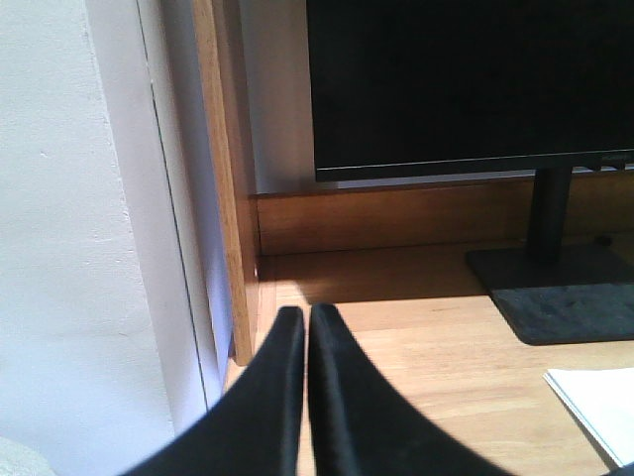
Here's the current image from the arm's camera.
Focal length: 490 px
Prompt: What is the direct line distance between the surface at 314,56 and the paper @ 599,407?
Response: 35.3 centimetres

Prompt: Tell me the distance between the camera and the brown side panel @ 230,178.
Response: 38.8 centimetres

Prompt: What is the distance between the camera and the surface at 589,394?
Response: 38.5 centimetres

